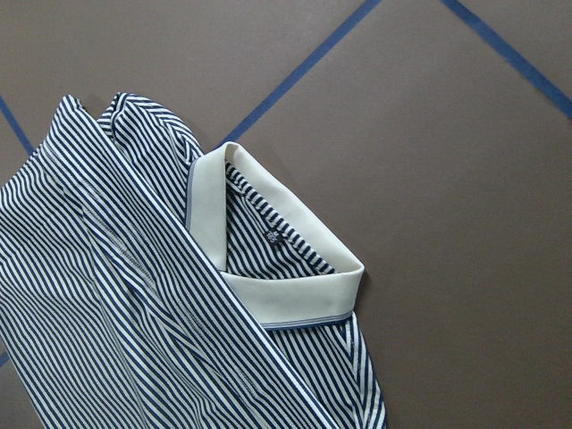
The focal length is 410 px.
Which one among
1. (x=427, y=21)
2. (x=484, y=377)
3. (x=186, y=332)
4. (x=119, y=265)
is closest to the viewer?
(x=484, y=377)

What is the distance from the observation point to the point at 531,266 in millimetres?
302

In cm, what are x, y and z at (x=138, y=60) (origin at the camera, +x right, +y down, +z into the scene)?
(-15.2, -15.6, 42.2)

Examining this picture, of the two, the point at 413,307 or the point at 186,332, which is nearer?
the point at 413,307

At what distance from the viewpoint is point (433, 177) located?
1.074 ft

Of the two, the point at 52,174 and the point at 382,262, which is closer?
the point at 382,262

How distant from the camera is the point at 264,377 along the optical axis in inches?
13.48

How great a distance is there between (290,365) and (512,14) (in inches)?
12.94

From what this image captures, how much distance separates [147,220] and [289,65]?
0.635 ft

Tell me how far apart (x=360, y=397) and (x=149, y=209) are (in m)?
0.247

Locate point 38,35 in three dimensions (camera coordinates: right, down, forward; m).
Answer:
(-0.280, -0.201, 0.465)

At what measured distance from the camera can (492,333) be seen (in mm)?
306

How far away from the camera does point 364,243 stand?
339 mm

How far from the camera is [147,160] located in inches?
15.88

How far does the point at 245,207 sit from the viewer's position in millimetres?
371

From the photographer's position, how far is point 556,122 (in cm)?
30.4

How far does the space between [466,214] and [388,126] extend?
0.308 feet

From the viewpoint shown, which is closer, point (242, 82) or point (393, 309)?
point (393, 309)

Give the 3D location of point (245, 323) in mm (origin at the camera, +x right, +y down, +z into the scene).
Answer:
(-35, 93, 348)

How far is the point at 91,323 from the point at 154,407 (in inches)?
4.06

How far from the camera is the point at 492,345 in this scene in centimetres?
30.6

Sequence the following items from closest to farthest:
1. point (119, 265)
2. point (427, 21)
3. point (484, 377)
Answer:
1. point (484, 377)
2. point (427, 21)
3. point (119, 265)

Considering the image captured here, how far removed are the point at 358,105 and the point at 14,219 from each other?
14.46 inches
